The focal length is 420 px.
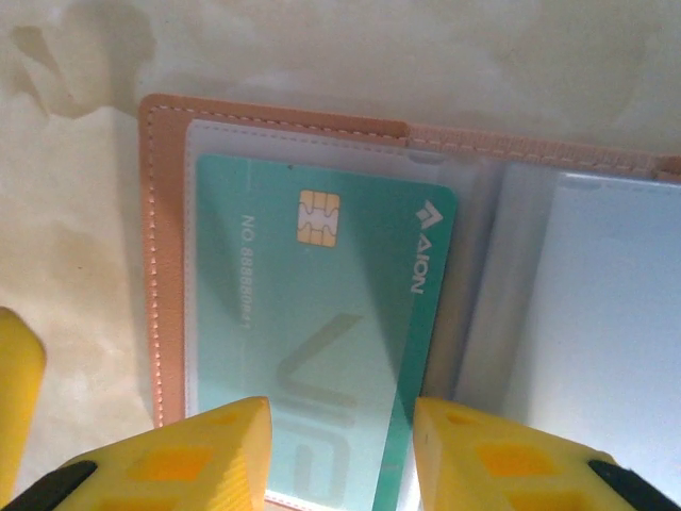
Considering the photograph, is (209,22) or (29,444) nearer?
(209,22)

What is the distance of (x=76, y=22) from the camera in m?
0.10

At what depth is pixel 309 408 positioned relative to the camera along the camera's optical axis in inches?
3.91

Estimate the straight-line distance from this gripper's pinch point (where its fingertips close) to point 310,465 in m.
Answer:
0.02

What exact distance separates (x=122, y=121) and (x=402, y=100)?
0.07 m

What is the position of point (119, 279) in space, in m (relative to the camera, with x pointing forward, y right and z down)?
(0.114, -0.060, 0.005)

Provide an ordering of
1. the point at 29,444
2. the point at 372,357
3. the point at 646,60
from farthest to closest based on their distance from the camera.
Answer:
the point at 29,444, the point at 372,357, the point at 646,60

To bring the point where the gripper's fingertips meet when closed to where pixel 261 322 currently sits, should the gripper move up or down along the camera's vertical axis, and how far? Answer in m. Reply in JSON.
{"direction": "up", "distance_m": 0.021}

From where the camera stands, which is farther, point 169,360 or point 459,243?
point 169,360

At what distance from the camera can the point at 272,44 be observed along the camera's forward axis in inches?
3.39

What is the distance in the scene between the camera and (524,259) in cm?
7.9

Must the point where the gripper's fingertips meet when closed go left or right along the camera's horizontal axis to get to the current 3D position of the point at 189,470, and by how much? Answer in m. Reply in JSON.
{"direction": "left", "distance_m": 0.025}

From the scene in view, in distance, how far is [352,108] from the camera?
0.09 m

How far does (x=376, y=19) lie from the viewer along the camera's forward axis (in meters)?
0.08

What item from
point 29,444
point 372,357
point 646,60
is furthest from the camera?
point 29,444

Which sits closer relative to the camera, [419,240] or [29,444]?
[419,240]

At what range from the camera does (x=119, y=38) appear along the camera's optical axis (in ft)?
0.31

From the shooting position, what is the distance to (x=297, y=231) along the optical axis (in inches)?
3.45

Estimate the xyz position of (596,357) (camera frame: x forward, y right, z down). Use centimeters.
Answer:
(7.9, 4.8, 1.8)

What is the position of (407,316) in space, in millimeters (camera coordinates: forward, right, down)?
(87, 14, 12)

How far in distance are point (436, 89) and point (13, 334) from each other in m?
0.14

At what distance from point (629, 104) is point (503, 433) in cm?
6.2

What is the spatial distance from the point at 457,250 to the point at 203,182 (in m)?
0.06

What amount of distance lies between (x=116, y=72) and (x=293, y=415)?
0.09 metres

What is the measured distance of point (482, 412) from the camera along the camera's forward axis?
0.08 meters

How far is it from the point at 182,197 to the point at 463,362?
73 millimetres

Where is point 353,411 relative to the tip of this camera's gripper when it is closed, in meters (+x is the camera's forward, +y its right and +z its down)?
(0.003, 0.002, 0.000)
